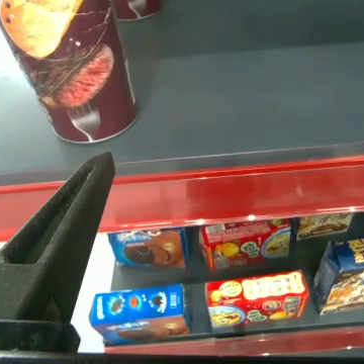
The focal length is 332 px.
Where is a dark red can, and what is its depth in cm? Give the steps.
Location: (71, 66)
Edge pixels: (28, 79), (118, 34)
Size in the image = √((118 − 28)² + (79 − 34)²) = 101 px
Real size ≈ 6.2 cm
Distance = focal length × real size / size in the image = 332 × 6.2 / 101 = 20.4 cm
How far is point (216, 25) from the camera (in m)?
0.35
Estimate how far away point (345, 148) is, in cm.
21.7
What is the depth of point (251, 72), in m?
0.28
